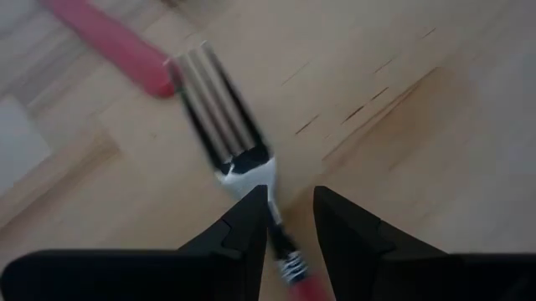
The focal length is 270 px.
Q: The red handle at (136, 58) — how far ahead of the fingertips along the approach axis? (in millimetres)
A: The red handle at (136, 58): 39 millimetres.
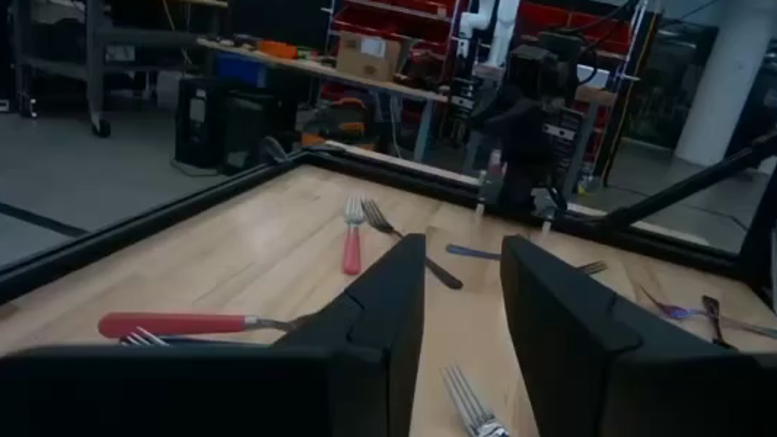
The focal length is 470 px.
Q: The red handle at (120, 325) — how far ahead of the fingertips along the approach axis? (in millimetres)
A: The red handle at (120, 325): 177 millimetres.
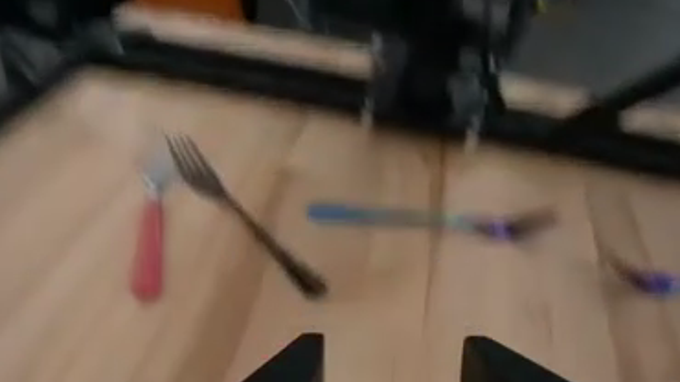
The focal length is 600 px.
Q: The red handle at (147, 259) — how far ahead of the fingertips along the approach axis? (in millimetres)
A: The red handle at (147, 259): 298 millimetres.
